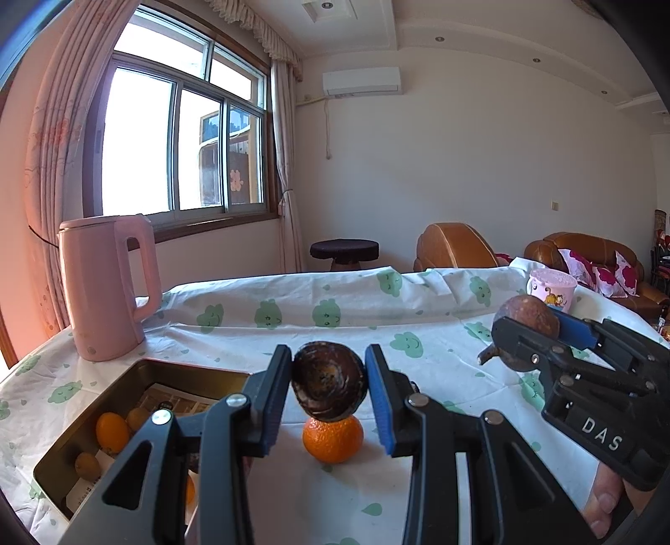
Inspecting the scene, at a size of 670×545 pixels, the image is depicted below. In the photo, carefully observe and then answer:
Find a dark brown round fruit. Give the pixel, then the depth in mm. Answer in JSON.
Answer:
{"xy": [330, 386], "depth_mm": 109}

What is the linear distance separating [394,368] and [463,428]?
0.225 m

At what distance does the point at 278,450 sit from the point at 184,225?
1408 mm

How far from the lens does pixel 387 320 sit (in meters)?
0.393

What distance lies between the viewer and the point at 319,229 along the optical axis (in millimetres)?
2592

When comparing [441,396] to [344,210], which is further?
[344,210]

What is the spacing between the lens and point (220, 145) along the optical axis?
156.9cm

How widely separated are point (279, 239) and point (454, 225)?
62.59 inches

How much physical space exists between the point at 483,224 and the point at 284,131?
83.40 inches

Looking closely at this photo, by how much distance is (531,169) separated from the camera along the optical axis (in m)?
1.815

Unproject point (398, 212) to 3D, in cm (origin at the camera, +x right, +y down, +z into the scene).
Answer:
(68.8, -72.5, 236.9)

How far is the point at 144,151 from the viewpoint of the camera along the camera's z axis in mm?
971

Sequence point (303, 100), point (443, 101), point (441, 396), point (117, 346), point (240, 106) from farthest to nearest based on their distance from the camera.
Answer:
point (303, 100) → point (443, 101) → point (240, 106) → point (117, 346) → point (441, 396)

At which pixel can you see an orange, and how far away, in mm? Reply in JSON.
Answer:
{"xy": [333, 438], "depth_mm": 160}

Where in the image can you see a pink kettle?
(105, 289)

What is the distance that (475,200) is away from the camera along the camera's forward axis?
212.0 cm

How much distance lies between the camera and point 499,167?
1933mm

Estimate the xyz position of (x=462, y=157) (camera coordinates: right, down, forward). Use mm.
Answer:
(1320, -1266, 2022)

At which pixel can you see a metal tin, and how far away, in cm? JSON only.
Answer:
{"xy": [197, 371], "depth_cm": 21.6}

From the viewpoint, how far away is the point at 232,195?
185.1 cm

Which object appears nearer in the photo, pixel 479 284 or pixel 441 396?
pixel 441 396
